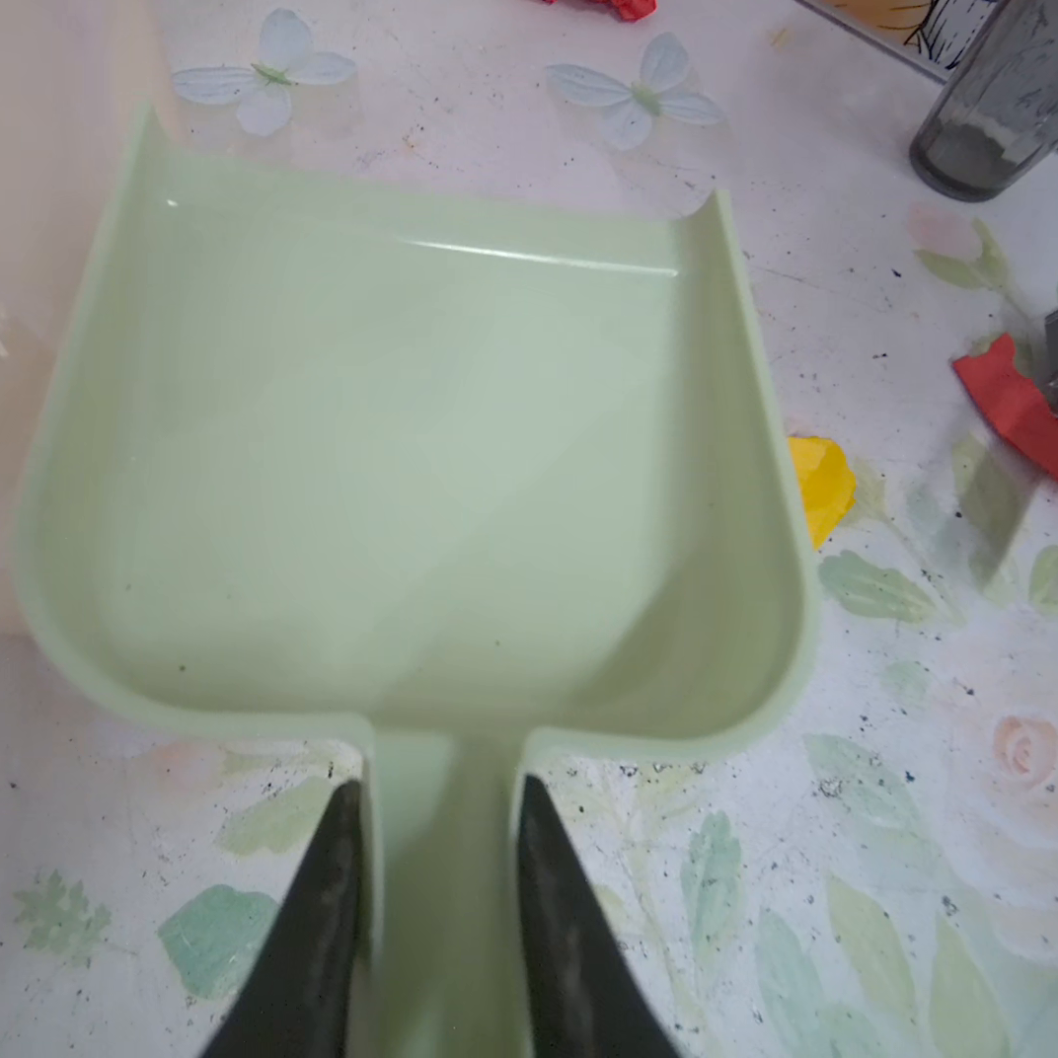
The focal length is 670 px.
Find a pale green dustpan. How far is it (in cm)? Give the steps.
Pixel: (414, 512)
Endpoints: (371, 914), (466, 200)
Size in the image = √((466 − 371)² + (914 − 200)²) = 720 px
Actual size ≈ 13.5 cm
Depth = focal length × actual size / size in the image = 670 × 13.5 / 720 = 12.6 cm
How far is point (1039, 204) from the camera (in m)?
0.41
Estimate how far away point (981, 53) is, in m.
0.36
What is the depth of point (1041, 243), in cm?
39.6
